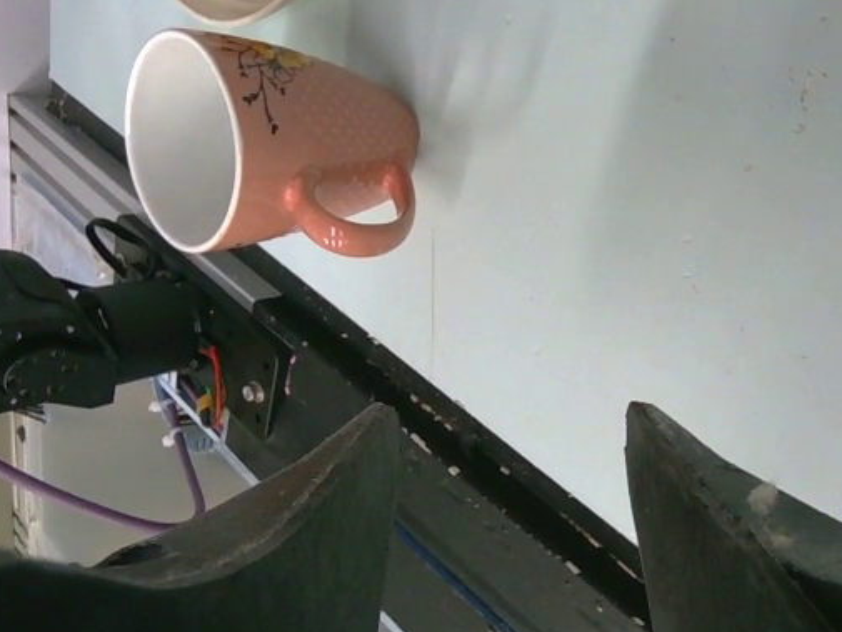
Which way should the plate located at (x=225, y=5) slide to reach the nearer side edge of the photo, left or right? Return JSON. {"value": "left"}
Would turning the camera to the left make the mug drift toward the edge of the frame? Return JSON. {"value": "no"}
